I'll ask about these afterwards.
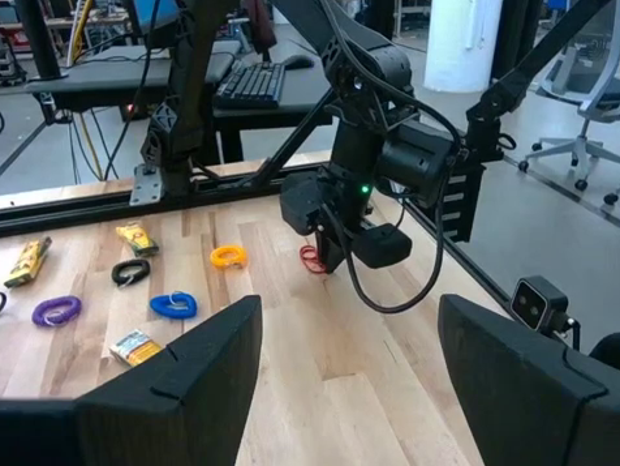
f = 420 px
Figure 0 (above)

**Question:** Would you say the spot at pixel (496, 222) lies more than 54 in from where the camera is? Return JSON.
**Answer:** {"result": true}

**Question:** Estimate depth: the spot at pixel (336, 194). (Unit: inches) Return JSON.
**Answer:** {"result_in": 18.6}

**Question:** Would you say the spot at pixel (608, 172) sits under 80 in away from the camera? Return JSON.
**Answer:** {"result": false}

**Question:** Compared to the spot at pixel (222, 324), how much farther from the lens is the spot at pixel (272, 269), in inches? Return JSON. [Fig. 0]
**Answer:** {"result_in": 19.1}

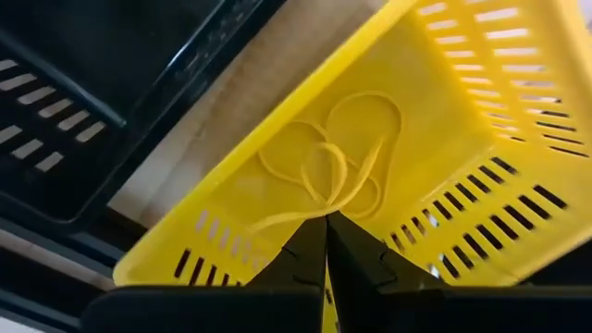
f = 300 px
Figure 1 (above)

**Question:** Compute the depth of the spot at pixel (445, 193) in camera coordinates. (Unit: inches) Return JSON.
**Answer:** {"result_in": 6.1}

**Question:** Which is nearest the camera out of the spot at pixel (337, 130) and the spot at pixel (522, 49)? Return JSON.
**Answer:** {"result": "spot at pixel (522, 49)"}

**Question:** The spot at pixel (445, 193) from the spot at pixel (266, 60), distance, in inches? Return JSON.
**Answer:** {"result_in": 4.4}

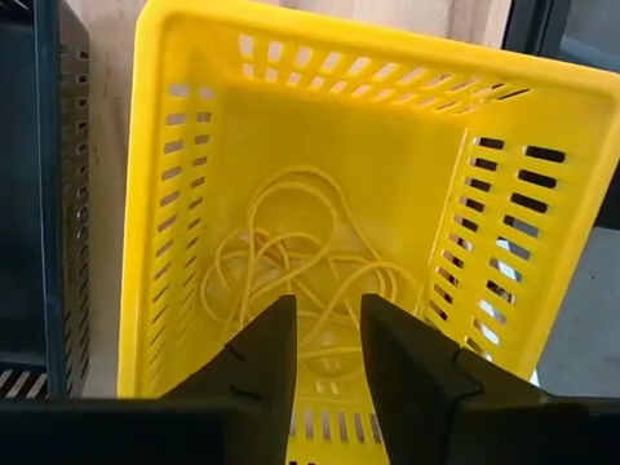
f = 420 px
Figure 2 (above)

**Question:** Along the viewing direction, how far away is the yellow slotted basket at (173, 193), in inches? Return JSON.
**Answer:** {"result_in": 4.4}

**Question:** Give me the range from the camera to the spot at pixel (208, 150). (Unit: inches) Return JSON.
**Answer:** {"result_in": 5.5}

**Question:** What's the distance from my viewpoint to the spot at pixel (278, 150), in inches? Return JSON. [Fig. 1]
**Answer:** {"result_in": 5.6}

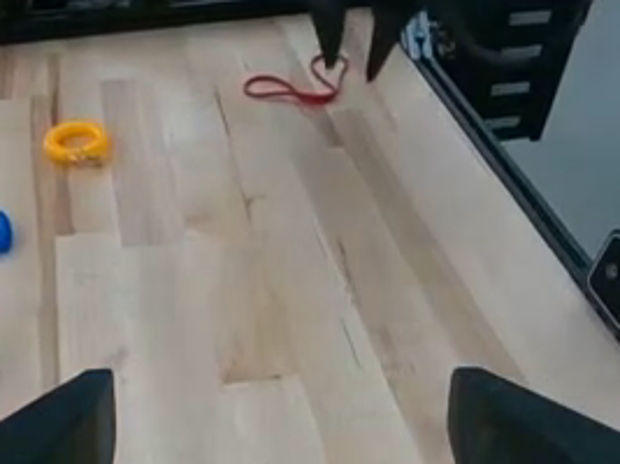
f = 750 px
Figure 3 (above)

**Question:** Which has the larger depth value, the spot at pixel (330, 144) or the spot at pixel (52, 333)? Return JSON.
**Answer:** {"result": "spot at pixel (330, 144)"}

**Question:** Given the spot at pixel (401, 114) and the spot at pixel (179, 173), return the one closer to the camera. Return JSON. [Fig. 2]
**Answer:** {"result": "spot at pixel (179, 173)"}

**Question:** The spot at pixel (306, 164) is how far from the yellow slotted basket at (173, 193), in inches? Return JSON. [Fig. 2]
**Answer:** {"result_in": 2.1}

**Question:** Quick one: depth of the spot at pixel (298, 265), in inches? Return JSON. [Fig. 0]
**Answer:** {"result_in": 22.5}

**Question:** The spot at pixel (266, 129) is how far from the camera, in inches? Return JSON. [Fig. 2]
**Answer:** {"result_in": 5.7}

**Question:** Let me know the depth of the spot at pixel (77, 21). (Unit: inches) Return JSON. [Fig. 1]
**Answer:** {"result_in": 4.4}

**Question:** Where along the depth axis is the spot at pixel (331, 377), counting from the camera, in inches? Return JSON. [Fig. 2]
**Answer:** {"result_in": 7.1}

